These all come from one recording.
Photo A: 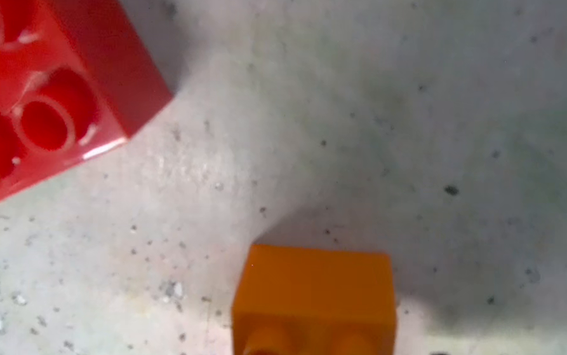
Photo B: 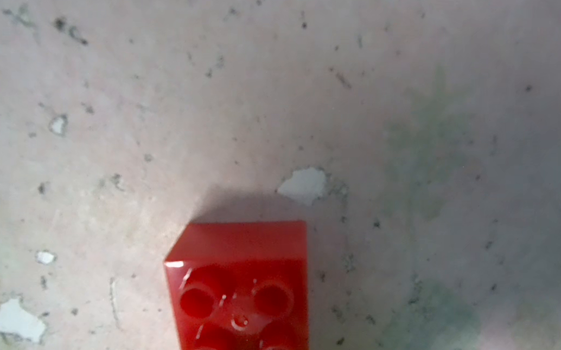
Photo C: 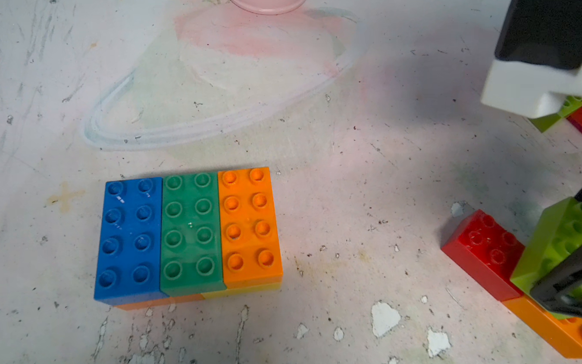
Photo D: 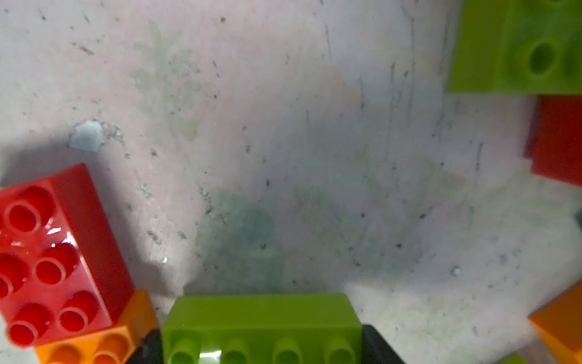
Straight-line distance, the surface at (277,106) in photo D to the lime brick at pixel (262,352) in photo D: 7.1 cm.
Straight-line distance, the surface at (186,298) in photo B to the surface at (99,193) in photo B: 4.2 cm.
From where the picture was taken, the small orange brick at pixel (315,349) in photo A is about 8.4 cm away.
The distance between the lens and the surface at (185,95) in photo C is 25.2 cm.
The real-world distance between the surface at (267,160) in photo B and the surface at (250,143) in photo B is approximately 0.6 cm.
